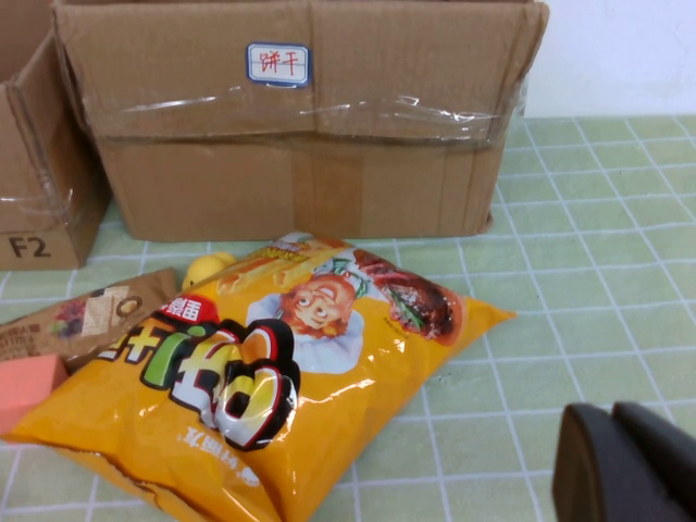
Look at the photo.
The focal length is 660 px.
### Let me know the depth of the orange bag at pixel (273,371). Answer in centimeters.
34 cm

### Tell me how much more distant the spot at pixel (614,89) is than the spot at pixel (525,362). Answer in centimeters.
21 cm

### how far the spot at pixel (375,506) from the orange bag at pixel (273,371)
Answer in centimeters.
10 cm

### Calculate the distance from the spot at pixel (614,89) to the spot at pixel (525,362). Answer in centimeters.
35 cm

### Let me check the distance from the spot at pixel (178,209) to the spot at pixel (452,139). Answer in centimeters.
21 cm

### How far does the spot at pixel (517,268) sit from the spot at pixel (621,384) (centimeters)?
12 cm

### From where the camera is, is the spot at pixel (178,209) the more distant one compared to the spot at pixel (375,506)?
Yep

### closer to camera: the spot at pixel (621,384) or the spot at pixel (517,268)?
The spot at pixel (621,384)

